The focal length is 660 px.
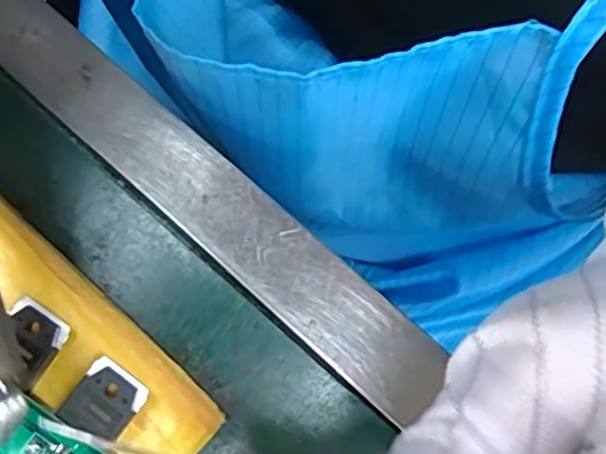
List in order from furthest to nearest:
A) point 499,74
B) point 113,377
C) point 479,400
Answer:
point 499,74, point 113,377, point 479,400

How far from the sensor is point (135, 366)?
0.16 m

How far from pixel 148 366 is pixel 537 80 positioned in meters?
0.12

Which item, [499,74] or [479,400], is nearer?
[479,400]

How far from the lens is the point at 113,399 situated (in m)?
0.15

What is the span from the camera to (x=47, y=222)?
0.593 feet

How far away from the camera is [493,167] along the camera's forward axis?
209 millimetres

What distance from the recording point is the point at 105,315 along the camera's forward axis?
0.536 ft

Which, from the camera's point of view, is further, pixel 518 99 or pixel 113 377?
pixel 518 99

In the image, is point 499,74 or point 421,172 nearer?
point 499,74

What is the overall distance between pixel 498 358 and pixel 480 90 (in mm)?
89

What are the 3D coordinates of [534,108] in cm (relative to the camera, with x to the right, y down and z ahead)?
(5.9, -3.1, 18.5)

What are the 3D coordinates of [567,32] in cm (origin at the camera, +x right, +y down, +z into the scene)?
(5.9, -4.4, 16.4)

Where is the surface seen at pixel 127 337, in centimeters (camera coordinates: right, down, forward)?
(-4.5, 2.8, 16.3)

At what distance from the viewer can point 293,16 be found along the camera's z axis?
0.28 m

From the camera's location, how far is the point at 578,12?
0.526 ft

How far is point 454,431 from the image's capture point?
0.11 m

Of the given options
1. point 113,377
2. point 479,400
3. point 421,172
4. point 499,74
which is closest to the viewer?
point 479,400

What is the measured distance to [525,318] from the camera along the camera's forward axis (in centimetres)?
12.7

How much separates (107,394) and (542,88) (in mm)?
132

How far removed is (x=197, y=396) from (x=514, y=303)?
0.08 m

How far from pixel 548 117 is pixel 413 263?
181mm
